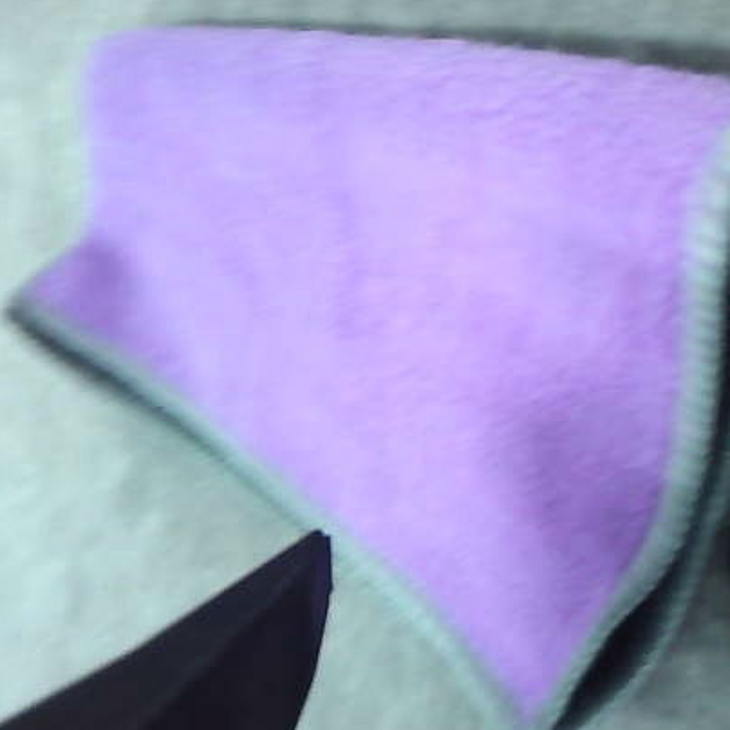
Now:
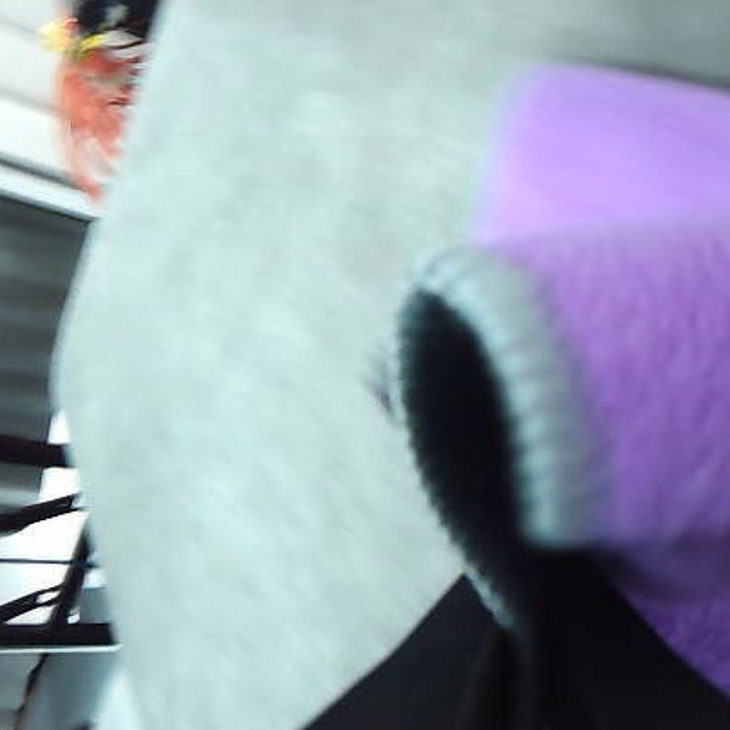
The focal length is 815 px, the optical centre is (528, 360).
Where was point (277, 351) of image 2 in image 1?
out of view
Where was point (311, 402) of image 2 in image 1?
[23, 376]
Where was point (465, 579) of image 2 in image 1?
on the gripper
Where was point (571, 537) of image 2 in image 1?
moved
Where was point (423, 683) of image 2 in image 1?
on the gripper
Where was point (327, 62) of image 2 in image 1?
out of view
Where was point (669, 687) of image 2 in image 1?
on the gripper
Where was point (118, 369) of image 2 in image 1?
out of view
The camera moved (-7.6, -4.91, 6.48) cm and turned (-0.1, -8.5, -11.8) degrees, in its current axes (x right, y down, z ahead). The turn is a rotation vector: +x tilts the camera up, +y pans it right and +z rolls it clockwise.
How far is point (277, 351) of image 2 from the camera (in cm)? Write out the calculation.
Same point in image 1: out of view, so can't triangulate
Estimated depth ~ 35.4 cm
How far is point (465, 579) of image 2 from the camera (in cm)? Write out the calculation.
Same point in image 1: it moves with the camera, so can't triangulate
Estimated depth ~ 10.5 cm
